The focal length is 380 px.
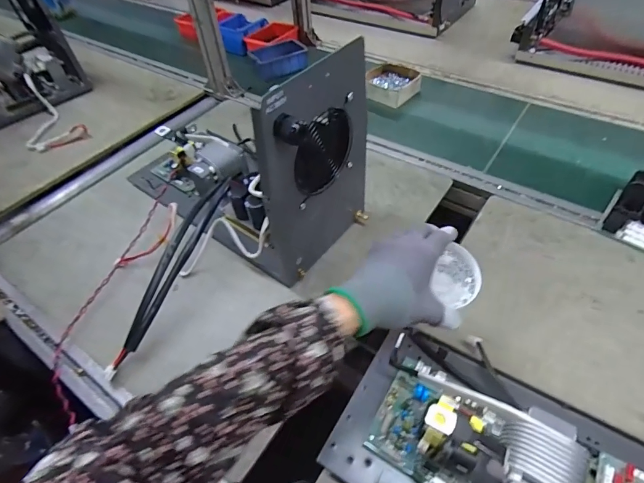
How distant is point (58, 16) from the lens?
1.548 meters

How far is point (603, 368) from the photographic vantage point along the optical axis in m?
0.485

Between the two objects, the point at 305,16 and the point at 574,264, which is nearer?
the point at 574,264

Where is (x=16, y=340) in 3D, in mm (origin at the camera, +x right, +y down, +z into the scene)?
(-465, 151, 594)

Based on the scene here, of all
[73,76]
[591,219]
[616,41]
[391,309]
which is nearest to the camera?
[391,309]

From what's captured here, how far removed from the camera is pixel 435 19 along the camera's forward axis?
3.701 ft

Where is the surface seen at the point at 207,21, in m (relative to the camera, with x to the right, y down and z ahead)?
(-0.267, -0.513, 0.899)

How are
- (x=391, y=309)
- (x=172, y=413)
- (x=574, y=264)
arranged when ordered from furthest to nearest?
(x=574, y=264), (x=391, y=309), (x=172, y=413)

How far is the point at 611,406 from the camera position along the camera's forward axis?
0.451m

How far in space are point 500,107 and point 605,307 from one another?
530mm

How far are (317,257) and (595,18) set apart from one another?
103.4 centimetres

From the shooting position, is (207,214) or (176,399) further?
(207,214)

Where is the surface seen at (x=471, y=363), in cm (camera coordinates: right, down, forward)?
(18.4, 15.1, 46.8)

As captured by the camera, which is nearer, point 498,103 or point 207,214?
point 207,214

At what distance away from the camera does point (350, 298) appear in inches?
12.99

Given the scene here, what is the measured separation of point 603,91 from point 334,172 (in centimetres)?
85.1

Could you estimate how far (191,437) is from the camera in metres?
0.292

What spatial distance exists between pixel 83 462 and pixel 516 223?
650 mm

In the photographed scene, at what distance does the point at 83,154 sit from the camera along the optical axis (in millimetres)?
895

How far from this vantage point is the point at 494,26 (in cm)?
123.7

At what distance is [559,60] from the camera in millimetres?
994

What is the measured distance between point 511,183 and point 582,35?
2.165 ft

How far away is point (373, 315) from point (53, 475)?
246 mm
